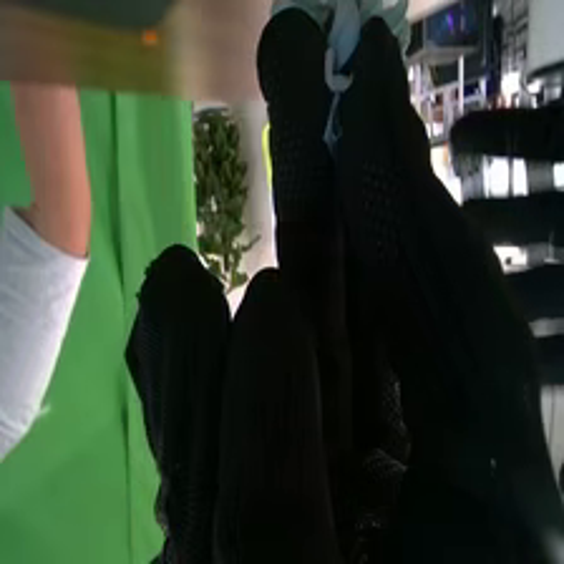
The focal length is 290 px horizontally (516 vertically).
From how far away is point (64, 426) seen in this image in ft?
2.920

